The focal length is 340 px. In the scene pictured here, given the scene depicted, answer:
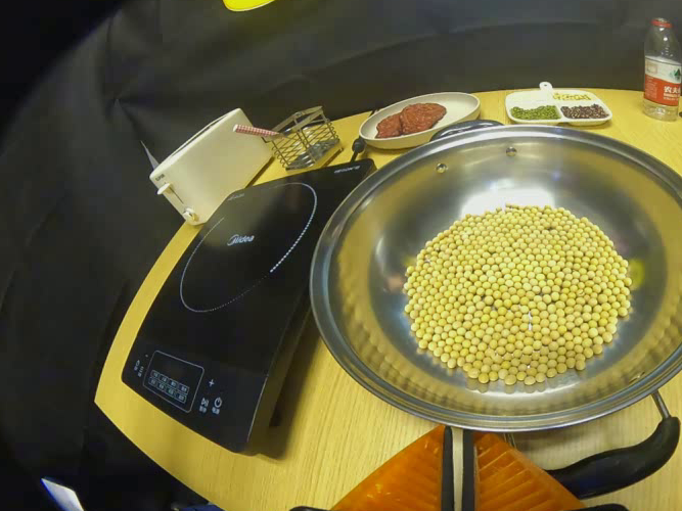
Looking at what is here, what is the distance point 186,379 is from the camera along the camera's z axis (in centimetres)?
26.8

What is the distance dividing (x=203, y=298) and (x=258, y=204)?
6.28 inches

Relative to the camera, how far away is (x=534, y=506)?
0.06m

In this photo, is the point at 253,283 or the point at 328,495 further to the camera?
the point at 253,283

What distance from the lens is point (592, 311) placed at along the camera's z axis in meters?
0.16

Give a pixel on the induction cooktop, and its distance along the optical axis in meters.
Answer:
[235,296], 0.310 meters

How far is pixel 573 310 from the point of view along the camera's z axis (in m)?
0.17

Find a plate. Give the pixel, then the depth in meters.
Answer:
(418, 119), 0.494 meters

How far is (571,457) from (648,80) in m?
0.57

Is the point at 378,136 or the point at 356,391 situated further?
the point at 378,136

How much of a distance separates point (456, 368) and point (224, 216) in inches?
15.85

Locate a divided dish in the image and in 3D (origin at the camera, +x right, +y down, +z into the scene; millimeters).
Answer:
[559,109], at (305, -274, 378)

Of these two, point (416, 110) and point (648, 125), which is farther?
point (416, 110)

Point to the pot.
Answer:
(518, 277)

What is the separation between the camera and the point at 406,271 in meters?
0.25

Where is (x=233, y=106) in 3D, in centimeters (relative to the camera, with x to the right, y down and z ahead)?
(-32.6, -45.1, 77.8)

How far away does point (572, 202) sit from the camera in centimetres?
21.2

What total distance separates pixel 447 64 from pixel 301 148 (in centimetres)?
34.5

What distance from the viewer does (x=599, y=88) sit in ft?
1.36

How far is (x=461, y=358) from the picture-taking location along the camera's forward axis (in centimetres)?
18.6

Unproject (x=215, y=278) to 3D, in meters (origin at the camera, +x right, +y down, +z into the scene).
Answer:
(-0.145, 0.024, 0.355)
